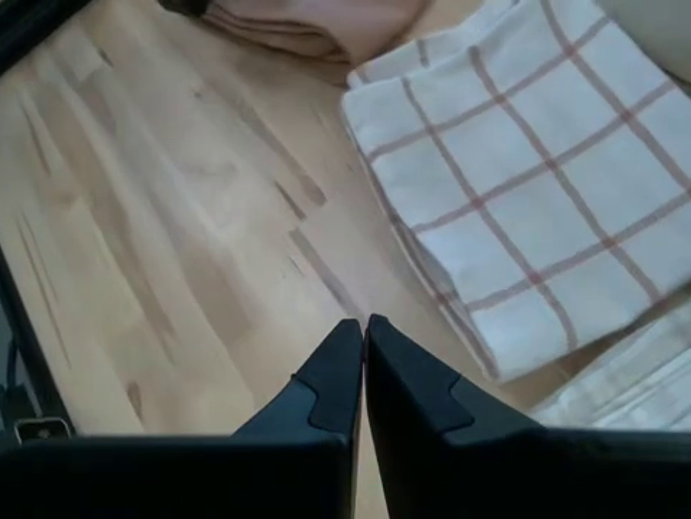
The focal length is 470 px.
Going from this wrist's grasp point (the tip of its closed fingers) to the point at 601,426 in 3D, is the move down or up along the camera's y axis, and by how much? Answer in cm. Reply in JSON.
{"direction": "down", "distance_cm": 7.7}

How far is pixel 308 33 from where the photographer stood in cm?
41.2

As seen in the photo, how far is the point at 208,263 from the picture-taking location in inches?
14.72

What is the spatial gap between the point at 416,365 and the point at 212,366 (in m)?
0.297

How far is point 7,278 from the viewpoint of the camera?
41.5 centimetres

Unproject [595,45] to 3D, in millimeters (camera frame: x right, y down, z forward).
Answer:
(168, -144, 322)

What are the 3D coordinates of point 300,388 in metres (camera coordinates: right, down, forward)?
(-0.007, 0.019, 0.069)

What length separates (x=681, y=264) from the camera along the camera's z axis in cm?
28.3

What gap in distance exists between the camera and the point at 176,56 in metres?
0.454

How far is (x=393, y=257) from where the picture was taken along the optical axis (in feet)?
1.124

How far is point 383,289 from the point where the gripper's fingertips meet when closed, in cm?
22.9

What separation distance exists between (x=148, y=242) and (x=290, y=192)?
0.431ft

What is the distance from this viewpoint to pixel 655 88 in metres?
0.304

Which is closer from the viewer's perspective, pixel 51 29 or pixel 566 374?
pixel 566 374

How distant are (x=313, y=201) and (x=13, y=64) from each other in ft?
1.374

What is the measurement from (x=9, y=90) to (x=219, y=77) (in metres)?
0.266

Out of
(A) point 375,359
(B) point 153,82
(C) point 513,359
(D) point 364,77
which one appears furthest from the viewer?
(B) point 153,82

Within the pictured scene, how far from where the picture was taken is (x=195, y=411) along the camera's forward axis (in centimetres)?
33.8

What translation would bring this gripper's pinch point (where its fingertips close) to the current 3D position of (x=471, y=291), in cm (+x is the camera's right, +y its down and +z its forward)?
(7.4, 0.1, 18.7)

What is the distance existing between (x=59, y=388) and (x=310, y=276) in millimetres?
228

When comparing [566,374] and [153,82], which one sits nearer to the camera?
[566,374]

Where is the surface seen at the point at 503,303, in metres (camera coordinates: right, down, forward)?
(0.098, 0.027, 0.296)

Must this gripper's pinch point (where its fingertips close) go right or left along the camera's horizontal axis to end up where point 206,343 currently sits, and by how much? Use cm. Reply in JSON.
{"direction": "left", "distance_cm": 11.2}

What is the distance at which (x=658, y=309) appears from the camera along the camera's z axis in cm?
29.3

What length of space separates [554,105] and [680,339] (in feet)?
0.541

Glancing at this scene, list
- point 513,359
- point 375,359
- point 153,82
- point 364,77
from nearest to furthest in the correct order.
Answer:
point 375,359 → point 513,359 → point 364,77 → point 153,82

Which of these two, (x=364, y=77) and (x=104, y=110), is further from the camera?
(x=104, y=110)
